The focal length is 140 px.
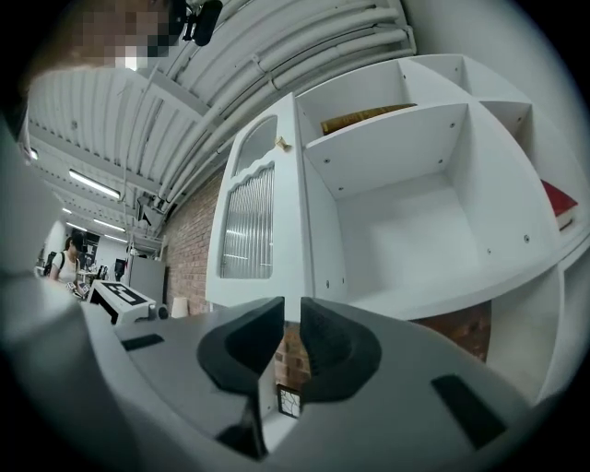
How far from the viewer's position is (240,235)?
11.91 inches

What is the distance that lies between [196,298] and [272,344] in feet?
4.158

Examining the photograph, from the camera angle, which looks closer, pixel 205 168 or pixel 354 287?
pixel 354 287

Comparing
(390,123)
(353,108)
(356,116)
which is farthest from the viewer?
(353,108)

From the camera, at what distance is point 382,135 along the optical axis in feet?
0.748

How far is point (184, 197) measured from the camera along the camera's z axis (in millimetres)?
2033

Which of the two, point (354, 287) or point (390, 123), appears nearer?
point (390, 123)

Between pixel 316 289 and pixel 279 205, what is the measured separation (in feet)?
0.501

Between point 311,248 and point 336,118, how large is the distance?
0.281 meters

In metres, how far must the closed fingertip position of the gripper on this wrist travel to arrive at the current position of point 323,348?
0.047

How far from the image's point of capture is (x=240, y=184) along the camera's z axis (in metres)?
0.363

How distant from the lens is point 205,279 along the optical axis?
0.936 metres

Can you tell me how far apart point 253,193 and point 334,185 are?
234 mm

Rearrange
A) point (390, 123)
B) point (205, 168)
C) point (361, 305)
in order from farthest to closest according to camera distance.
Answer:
point (205, 168) > point (361, 305) > point (390, 123)

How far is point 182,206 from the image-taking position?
1960mm

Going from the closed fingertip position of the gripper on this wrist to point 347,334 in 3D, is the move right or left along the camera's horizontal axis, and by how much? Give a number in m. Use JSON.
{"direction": "right", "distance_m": 0.035}

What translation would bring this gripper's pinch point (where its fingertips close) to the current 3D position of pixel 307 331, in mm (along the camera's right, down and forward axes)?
(17, 26, -11)

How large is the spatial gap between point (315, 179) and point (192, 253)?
4.668 ft

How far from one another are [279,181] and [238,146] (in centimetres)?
35.2

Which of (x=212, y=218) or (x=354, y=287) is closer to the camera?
(x=354, y=287)

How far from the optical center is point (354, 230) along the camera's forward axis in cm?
41.6

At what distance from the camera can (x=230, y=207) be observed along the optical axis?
36.0cm

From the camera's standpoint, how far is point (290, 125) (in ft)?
0.999

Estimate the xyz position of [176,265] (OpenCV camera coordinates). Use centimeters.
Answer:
(-149.8, 42.3, 142.7)

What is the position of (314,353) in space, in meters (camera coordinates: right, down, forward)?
(0.015, 0.090, 0.083)

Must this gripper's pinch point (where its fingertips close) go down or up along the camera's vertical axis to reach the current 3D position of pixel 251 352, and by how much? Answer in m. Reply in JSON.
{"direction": "down", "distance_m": 0.019}

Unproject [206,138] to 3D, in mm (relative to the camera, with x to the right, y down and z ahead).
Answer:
(-1009, -1066, 1266)
